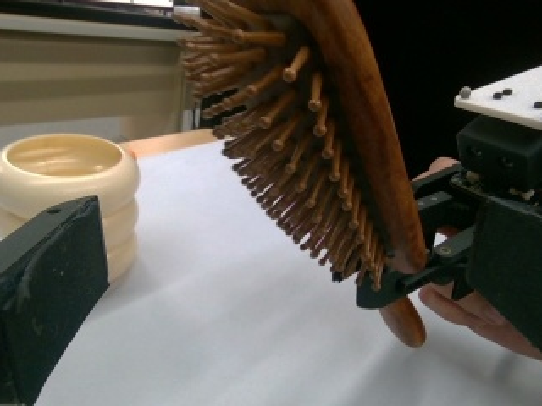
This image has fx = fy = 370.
Depth-wise, which is further back, the spot at x=446, y=335 or the spot at x=200, y=180?
A: the spot at x=200, y=180
B: the spot at x=446, y=335
A
Find the depth of the spot at x=290, y=325.
A: 29.6 centimeters
B: 232.5 centimeters
C: 58.8 centimeters
D: 116.9 centimeters
A
distance the spot at x=200, y=180 and the spot at x=82, y=127
A: 67.9 centimeters
B: 135.2 centimeters
B
How far apart, point to point, are the spot at x=329, y=178 and the spot at x=446, y=335?
A: 26.5 centimeters
B: 12.1 centimeters
A
what depth is the spot at x=508, y=222 at
A: 39.8 centimeters
B: 18.3 centimeters
C: 8.4 centimeters
D: 86.3 centimeters
C
Is it the case that the spot at x=82, y=127 is closer to the camera than the spot at x=329, y=178?
A: Yes
B: No
B
Check: the spot at x=456, y=225 nearer than 32 centimeters to camera?
A: Yes
B: No
A
Could you work out the distance between the spot at x=290, y=325 and the spot at x=508, y=222?
A: 47.3 centimeters
B: 23.4 centimeters
B
